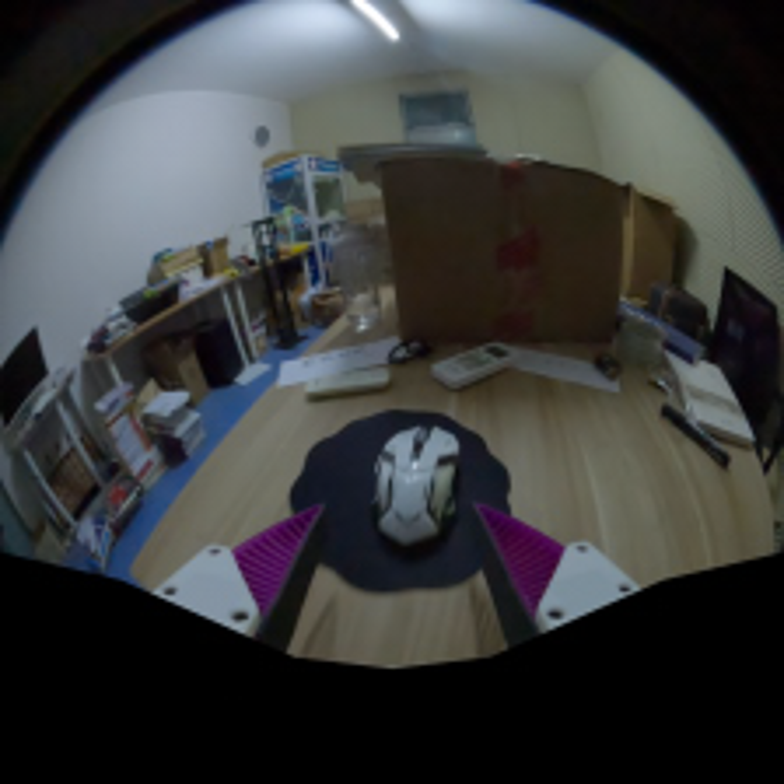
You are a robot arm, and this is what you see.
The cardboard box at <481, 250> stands 299 mm high.
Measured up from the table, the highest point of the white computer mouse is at 47 mm.
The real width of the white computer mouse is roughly 58 mm.
